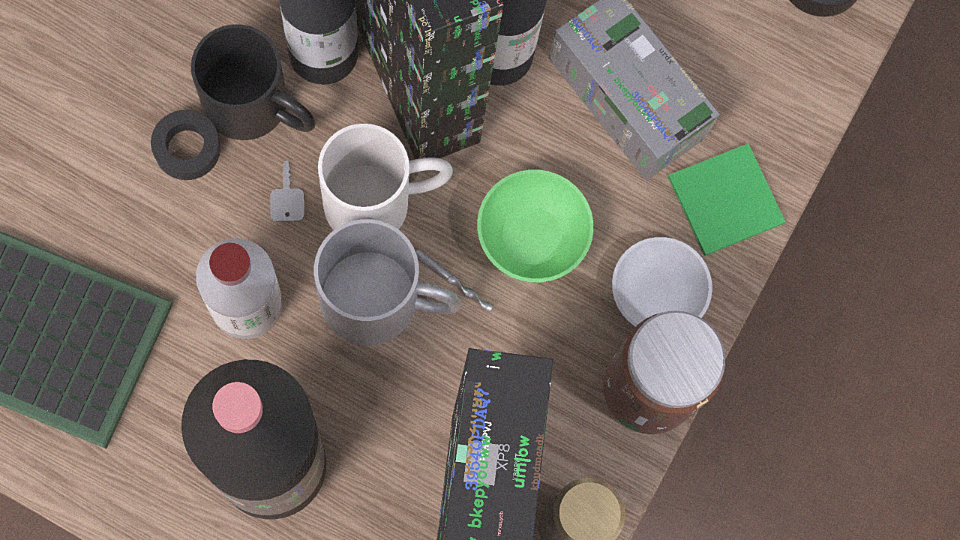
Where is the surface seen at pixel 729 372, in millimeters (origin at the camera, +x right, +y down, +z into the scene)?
(310, 127, 2045)

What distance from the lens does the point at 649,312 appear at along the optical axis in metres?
1.371

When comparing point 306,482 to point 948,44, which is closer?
point 306,482

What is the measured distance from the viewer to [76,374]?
1.324 meters

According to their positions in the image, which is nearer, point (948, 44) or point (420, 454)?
point (420, 454)

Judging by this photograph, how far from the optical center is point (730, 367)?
2.046 meters

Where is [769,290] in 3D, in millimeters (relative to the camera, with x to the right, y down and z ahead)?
(365, 26, 2072)

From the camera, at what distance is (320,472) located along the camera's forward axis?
4.169ft

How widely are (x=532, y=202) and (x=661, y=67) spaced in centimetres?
15.6

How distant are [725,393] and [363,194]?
800 millimetres

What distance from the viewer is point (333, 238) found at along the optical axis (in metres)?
1.284

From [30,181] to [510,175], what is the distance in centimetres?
40.1

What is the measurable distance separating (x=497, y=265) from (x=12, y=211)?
40.7 centimetres

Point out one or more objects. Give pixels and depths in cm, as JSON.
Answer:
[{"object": "jar", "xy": [664, 372], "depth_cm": 122.0}, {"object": "bowl", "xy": [535, 226], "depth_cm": 138.3}]

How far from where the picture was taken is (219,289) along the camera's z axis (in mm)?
1238

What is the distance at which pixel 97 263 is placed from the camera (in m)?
1.360

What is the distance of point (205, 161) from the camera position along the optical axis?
1366 mm

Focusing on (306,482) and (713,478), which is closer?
(306,482)
